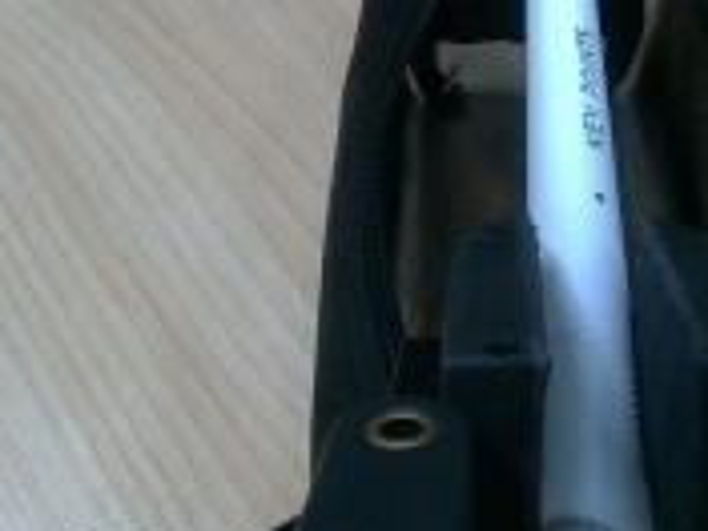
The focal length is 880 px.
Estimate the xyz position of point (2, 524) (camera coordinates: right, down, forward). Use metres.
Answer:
(-0.067, 0.050, 0.183)

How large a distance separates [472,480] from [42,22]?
24.9 centimetres

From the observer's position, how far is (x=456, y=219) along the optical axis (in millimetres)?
213

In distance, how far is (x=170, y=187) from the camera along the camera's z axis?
9.09 inches

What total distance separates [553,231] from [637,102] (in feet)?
0.346

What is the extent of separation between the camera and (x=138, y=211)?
0.745ft

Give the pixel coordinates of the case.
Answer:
(372, 138)

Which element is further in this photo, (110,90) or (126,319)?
(110,90)

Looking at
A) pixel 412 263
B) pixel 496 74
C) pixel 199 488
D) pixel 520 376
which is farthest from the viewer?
pixel 496 74

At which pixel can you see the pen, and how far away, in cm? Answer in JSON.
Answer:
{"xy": [577, 118], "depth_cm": 14.5}

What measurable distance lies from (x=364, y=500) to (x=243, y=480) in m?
0.121

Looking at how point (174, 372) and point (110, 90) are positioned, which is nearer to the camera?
point (174, 372)

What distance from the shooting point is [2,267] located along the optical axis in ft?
0.726

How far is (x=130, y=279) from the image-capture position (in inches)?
8.46

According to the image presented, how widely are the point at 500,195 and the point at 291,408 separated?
74 millimetres

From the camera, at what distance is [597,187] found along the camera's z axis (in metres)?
0.130

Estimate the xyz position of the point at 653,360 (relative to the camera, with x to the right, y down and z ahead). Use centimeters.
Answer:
(3.2, 1.0, 8.9)

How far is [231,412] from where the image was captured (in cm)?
19.1

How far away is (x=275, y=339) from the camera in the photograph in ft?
0.658
